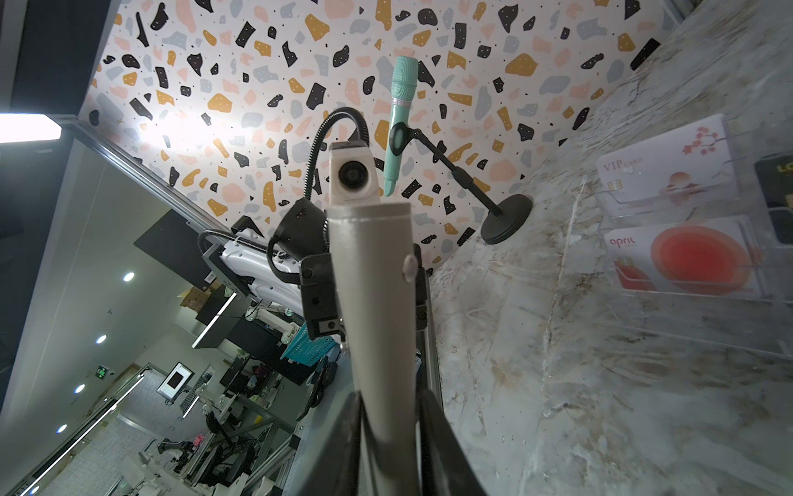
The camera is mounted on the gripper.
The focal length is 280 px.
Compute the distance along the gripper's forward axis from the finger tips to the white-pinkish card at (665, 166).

169 millimetres in the pointing direction.

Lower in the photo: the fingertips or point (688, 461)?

Point (688, 461) is lower in the photo.

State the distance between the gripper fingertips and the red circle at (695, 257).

About 259 millimetres from the red circle at (695, 257).

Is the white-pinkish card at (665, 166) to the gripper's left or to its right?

Confirmed: right.

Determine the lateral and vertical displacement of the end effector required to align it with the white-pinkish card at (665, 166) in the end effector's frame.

The gripper should go 222 millimetres right and 41 millimetres up.

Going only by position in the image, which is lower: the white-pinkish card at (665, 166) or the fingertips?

The fingertips are lower in the image.

